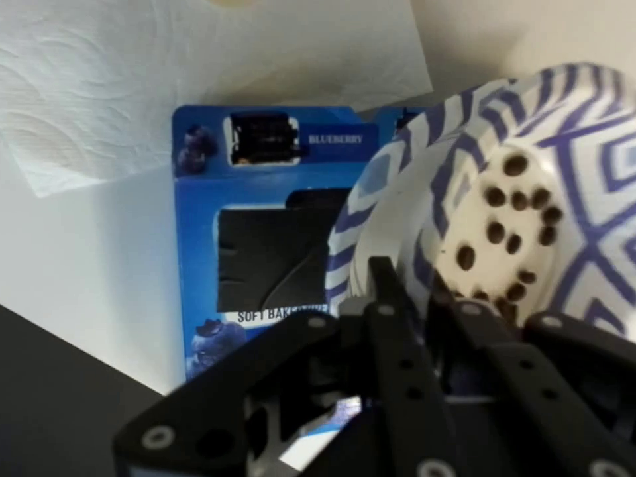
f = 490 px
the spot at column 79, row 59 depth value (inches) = 7.5
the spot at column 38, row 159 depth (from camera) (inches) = 7.8
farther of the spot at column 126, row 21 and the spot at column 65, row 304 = spot at column 65, row 304
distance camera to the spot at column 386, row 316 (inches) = 4.9
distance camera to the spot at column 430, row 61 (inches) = 9.4
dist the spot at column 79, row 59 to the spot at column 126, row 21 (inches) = 0.9
